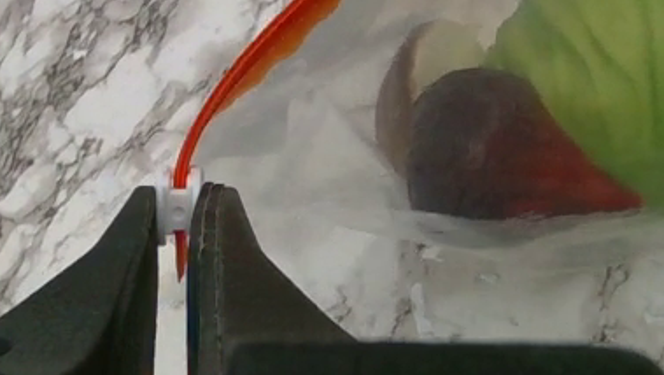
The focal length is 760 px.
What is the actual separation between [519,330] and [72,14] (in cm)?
29.1

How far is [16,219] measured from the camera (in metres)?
0.393

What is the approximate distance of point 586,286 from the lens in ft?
1.142

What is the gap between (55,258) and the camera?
0.384m

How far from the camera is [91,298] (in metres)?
0.088

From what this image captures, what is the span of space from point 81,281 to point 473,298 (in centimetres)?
27.7

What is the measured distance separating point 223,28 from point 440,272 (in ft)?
0.561

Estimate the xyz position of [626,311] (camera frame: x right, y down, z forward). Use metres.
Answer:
(0.120, 0.050, 0.344)

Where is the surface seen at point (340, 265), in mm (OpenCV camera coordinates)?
(2, 36, 364)

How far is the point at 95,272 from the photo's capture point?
9.7cm

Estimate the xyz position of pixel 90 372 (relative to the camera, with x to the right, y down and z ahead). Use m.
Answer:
(-0.020, 0.015, 0.062)

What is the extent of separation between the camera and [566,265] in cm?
35.1

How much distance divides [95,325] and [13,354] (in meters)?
0.012

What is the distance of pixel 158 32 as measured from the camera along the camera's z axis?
0.412 meters

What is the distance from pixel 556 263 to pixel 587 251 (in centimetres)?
1.4

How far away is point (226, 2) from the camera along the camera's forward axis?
1.348ft

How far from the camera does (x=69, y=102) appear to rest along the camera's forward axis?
0.408 metres
